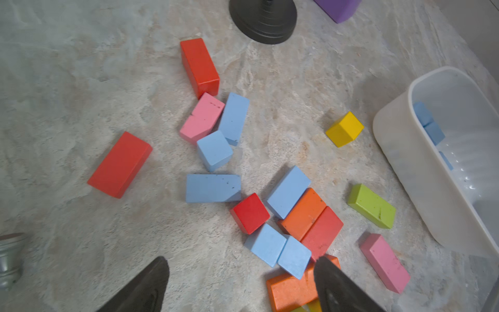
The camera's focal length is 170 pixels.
Exchanging the orange block @ column 295, row 225 with the light blue block @ column 207, row 187, does the light blue block @ column 207, row 187 travel toward the image's left or right side?
Answer: right
If the items were listed from top to bottom as they appear in the image, would the light blue block @ column 207, row 187 come before the blue cube @ column 266, row 242?
Answer: yes
Scanning this photo from top to bottom, which of the blue cube @ column 266, row 242 or the light blue block @ column 207, row 187 do you reach last?
Answer: the blue cube
To approach the orange block @ column 295, row 225 from the side facing the light blue block @ column 207, row 187, do I come in from the left or right, in the camera view?
Answer: left
